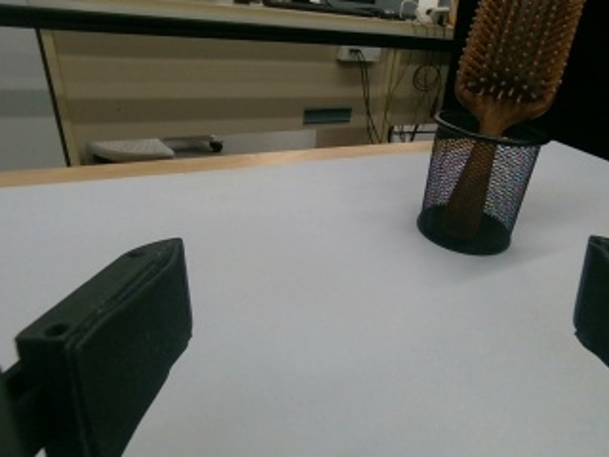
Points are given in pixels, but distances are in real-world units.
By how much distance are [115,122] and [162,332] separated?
142.1 centimetres

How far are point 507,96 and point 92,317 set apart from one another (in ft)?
1.107

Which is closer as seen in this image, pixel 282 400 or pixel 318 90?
pixel 282 400

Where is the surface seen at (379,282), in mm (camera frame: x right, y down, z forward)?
(53, 38, 284)

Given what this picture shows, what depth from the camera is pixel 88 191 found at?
1.233 ft

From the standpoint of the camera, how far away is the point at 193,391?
7.81 inches

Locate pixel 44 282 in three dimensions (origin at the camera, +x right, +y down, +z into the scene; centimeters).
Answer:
(-15.7, 3.3, 26.2)

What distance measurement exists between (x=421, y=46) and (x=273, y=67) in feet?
1.677

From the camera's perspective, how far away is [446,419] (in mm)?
190

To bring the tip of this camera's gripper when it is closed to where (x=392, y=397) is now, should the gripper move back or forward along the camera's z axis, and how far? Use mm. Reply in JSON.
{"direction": "forward", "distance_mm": 89}

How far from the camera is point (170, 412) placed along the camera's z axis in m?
0.188

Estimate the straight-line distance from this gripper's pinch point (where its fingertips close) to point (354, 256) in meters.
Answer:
0.202

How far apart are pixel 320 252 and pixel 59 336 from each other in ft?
0.852

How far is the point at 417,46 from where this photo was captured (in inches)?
51.67

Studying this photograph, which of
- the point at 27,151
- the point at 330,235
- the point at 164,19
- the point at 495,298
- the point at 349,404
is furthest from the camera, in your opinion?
the point at 27,151

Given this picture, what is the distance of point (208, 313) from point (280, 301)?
44mm

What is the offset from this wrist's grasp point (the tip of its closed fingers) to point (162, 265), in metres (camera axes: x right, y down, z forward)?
(-0.047, 0.001, -0.029)

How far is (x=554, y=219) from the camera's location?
1.293 feet

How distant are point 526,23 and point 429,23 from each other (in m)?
1.309

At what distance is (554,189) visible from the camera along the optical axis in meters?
0.468

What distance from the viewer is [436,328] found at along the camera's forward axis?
246mm

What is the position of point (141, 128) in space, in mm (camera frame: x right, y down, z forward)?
(-527, -326, 1381)

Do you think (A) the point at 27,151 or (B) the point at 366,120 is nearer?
(A) the point at 27,151

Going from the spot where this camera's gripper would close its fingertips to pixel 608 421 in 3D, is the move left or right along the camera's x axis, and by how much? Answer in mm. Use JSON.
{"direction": "right", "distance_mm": 131}

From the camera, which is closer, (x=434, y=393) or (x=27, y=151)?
(x=434, y=393)

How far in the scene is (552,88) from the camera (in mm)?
307

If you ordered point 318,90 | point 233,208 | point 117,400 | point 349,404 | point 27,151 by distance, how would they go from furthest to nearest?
point 318,90 → point 27,151 → point 233,208 → point 349,404 → point 117,400
